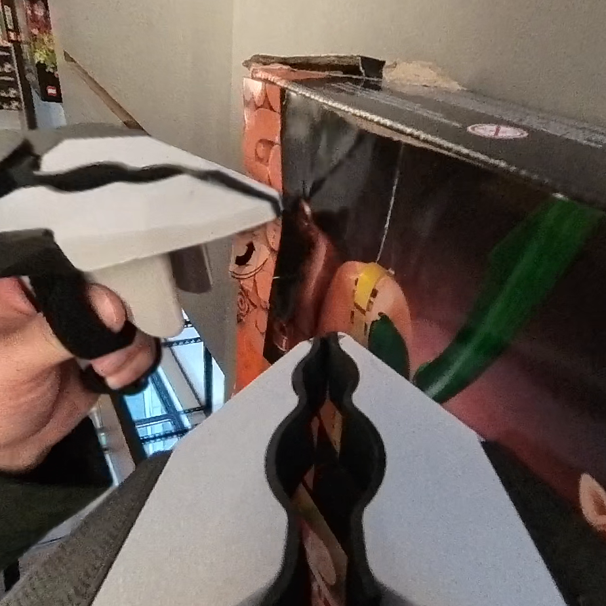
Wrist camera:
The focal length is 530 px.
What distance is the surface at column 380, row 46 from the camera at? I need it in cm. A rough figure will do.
approximately 21 cm
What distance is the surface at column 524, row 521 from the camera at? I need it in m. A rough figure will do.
approximately 0.07 m
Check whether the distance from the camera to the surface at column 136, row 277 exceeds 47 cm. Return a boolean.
false
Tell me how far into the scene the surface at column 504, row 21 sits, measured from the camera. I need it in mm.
approximately 160 mm
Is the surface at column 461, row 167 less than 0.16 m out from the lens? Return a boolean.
true
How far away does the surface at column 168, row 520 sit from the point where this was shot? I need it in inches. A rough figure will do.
approximately 3 in
